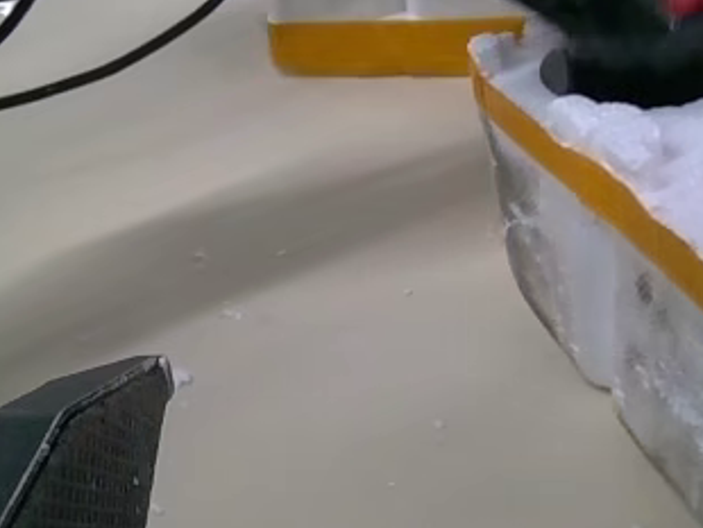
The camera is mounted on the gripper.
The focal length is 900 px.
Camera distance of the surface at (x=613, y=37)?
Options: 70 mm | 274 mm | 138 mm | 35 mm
274 mm
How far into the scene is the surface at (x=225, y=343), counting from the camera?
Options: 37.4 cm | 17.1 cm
37.4 cm
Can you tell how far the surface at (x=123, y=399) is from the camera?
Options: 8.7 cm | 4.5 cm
8.7 cm
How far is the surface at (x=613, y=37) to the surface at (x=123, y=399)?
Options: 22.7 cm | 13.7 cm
22.7 cm
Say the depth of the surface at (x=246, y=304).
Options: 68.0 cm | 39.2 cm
39.2 cm
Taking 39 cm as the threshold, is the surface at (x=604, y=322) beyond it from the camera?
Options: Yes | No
No
